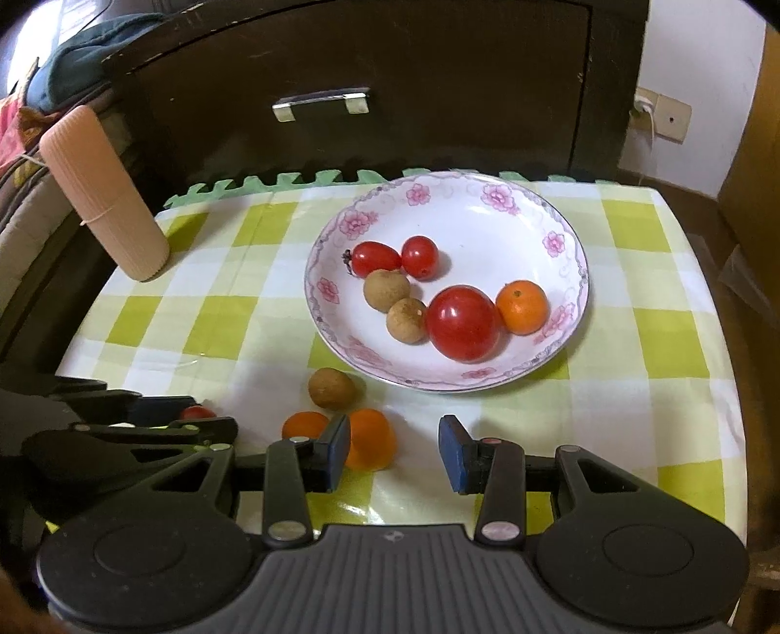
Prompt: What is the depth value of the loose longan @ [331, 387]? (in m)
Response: 0.207

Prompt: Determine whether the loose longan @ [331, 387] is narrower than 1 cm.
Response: no

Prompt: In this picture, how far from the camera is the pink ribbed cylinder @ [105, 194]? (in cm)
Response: 21.9

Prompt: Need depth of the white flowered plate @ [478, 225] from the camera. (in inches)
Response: 10.5

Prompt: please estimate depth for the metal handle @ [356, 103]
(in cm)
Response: 26.5

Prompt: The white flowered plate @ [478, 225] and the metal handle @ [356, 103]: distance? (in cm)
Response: 15.0

